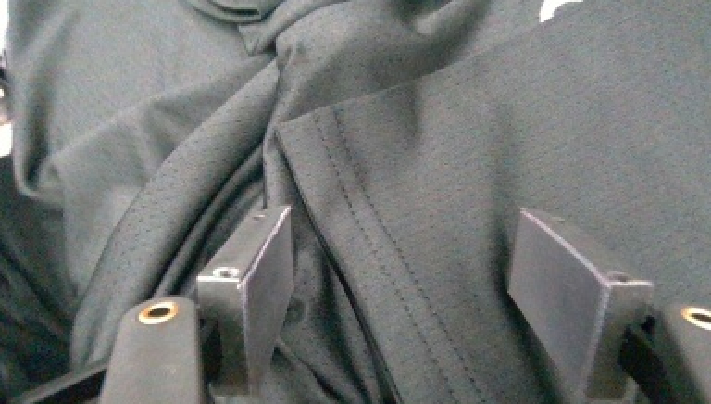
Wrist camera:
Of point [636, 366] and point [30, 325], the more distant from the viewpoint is point [30, 325].
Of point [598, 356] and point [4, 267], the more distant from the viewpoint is point [4, 267].
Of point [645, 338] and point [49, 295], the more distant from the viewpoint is point [49, 295].
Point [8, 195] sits 0.291 meters from the camera.
